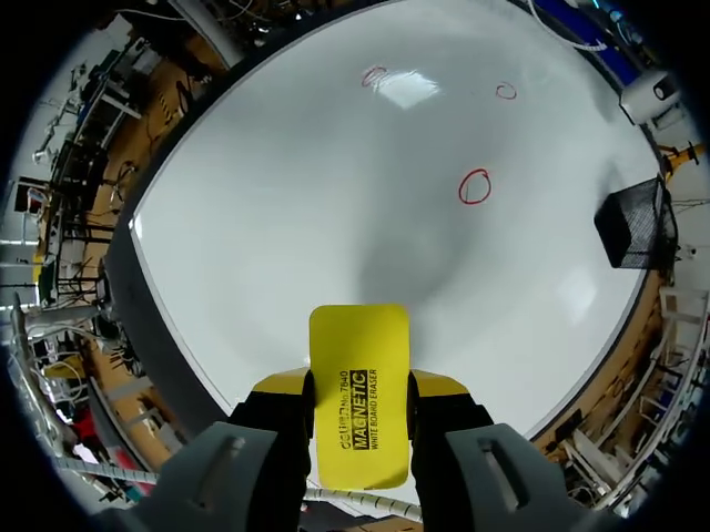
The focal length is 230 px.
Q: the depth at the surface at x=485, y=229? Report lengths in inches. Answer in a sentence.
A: The surface at x=485, y=229 has a depth from the camera of 6.9 inches.
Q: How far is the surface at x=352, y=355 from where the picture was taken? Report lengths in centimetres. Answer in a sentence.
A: Seen from the camera, the surface at x=352, y=355 lies at a depth of 9.8 centimetres.
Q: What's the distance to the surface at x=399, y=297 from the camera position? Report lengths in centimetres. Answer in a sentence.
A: From where the picture was taken, the surface at x=399, y=297 is about 18.6 centimetres away.
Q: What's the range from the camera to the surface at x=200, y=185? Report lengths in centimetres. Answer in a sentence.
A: In this image, the depth of the surface at x=200, y=185 is roughly 21.0 centimetres.
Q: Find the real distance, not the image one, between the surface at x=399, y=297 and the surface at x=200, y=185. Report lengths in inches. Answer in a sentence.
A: The distance of the surface at x=399, y=297 from the surface at x=200, y=185 is about 9.8 inches.
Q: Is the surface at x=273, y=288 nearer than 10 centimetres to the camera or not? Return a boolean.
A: False
